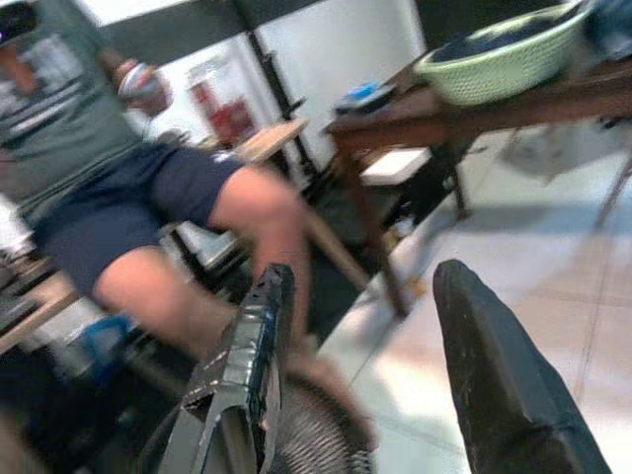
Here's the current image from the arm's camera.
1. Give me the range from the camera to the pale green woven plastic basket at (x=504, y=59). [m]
Roughly 0.645 m from the viewpoint.
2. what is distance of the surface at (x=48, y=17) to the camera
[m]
That's 0.754 m.
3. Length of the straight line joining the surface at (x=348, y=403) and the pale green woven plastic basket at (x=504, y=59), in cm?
approx 59.8 cm
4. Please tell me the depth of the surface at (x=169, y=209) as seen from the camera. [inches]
The depth is 32.2 in.
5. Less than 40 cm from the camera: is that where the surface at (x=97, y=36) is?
No.
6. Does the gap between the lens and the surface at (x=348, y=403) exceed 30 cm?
Yes.
